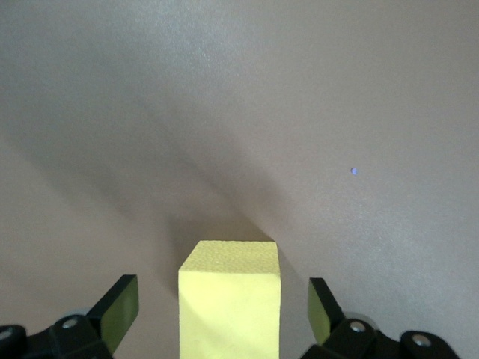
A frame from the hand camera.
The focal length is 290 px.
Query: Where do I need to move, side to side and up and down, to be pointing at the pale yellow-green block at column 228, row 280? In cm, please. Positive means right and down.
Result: (0.3, -0.7)
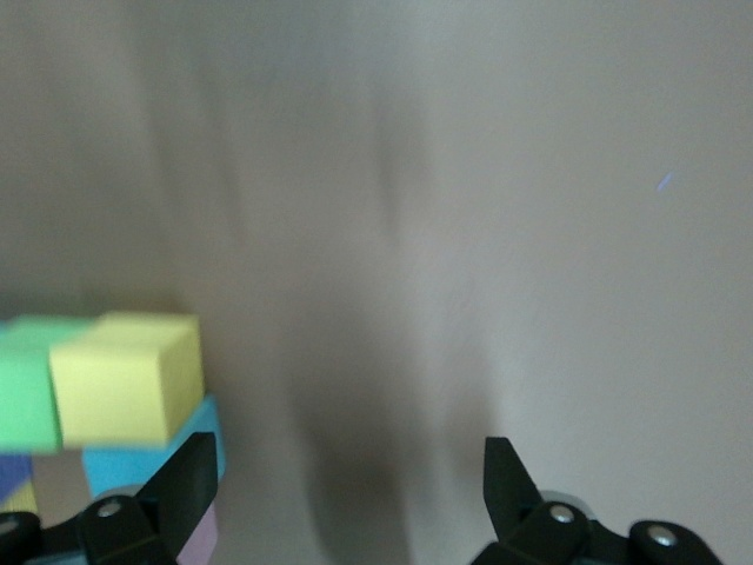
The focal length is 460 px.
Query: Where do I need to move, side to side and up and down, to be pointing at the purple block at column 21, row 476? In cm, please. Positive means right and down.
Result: (-25.6, 9.3)
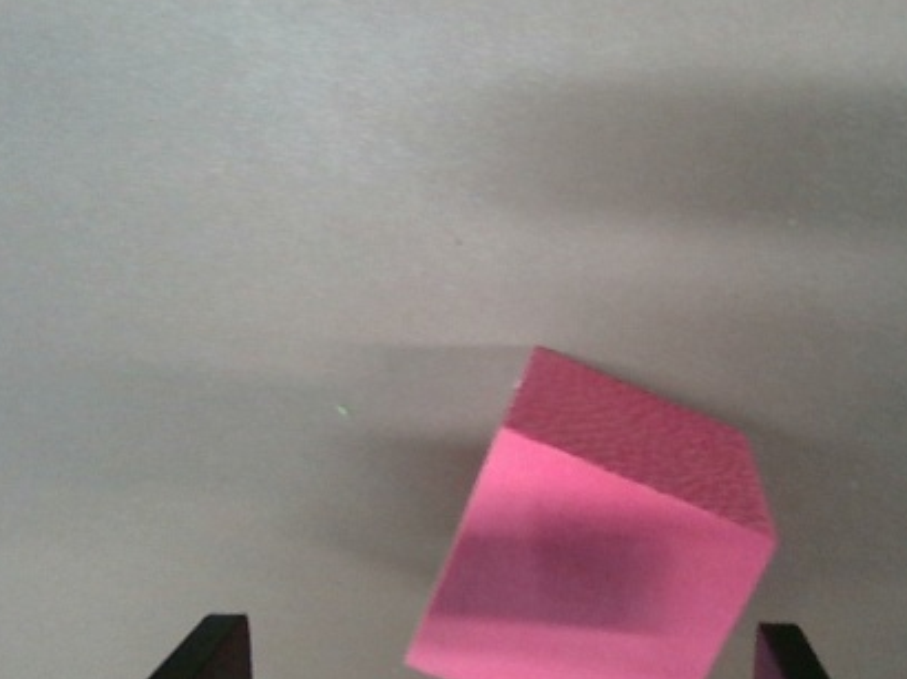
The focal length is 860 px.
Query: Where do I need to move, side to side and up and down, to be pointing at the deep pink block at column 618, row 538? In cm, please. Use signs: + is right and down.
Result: (2.2, -2.2)
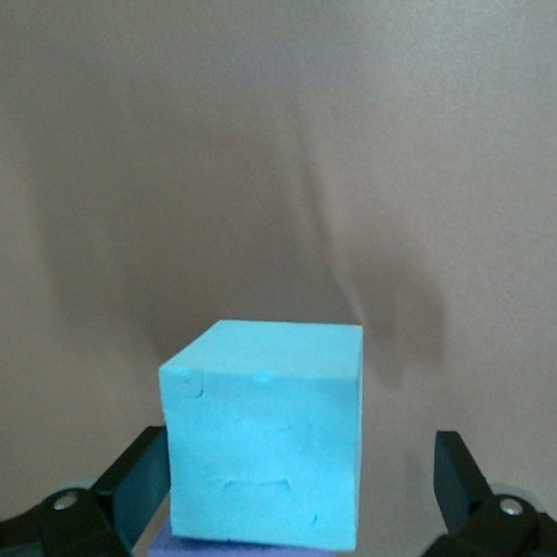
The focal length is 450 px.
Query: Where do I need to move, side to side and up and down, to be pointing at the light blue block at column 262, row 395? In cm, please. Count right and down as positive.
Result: (-1.0, -3.2)
